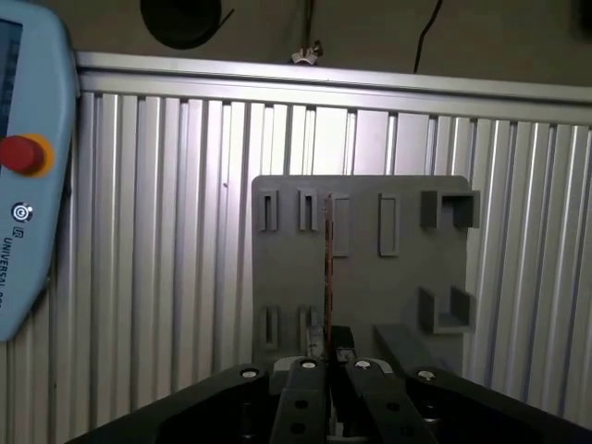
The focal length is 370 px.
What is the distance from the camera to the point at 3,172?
1.006 feet

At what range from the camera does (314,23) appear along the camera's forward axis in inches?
43.89

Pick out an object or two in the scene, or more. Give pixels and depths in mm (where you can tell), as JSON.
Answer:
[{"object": "ram", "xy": [328, 268]}, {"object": "teach pendant", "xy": [23, 186], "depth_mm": 307}]

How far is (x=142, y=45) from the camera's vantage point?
3.627 feet

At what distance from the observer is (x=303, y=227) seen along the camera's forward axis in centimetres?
33.6

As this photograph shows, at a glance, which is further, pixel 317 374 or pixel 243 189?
pixel 243 189

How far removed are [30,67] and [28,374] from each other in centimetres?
28.5

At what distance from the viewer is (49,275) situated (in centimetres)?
34.7

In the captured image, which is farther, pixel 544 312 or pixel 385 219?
pixel 544 312

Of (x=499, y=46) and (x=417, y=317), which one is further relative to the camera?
(x=499, y=46)

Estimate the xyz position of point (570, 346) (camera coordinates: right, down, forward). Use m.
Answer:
(0.279, 0.123, 0.368)

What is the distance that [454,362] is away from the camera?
0.362 m

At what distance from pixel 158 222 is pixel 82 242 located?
0.245 feet

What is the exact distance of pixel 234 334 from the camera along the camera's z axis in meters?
0.356

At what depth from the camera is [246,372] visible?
113mm

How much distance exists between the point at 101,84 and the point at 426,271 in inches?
13.82

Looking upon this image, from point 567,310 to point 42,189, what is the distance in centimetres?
50.7

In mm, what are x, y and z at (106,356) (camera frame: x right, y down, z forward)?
(-185, 127, 353)
